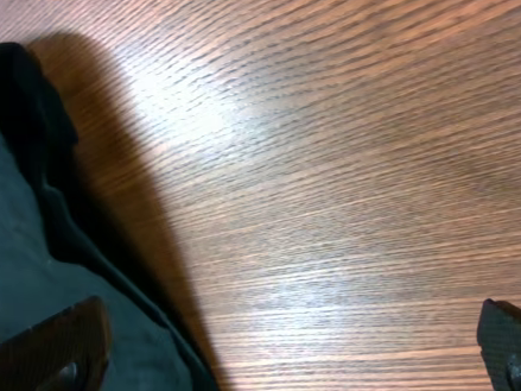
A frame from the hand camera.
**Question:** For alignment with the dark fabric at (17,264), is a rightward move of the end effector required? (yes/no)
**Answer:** no

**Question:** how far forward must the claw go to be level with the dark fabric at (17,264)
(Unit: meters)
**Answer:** 0.120 m forward.

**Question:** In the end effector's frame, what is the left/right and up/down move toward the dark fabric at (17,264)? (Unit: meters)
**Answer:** 0.178 m left, 0.077 m down.

